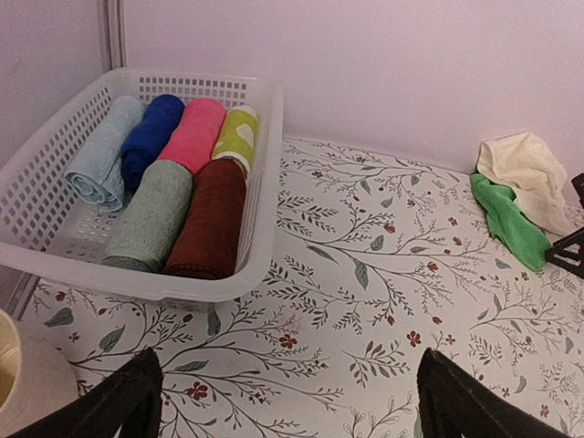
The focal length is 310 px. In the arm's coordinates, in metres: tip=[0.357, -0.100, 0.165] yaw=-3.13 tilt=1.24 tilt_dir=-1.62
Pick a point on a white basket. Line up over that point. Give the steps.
White basket: at (51, 233)
Where the gripper would land: (256, 425)
Error right in the image ~ -0.235 m
Error up in the image ~ 0.145 m
Image right, in the arm's axes = (cos(yaw), sin(yaw)) = (cos(-3.13), sin(-3.13)) = (-1.000, -0.012)
Image up, in the arm's axes = (-sin(yaw), cos(yaw)) = (0.012, -1.000)
Move = error right * image right + error up * image up = -0.235 * (-1.000, -0.012) + 0.145 * (0.012, -1.000) = (0.237, -0.142) m
Target = tip + move = (0.357, -0.100) + (0.237, -0.142) = (0.594, -0.242) m
Length of the move = sqrt(0.237**2 + (-0.142)**2) = 0.276 m
Lined up to begin with (within 0.02 m)? 0.276 >= 0.02, so no
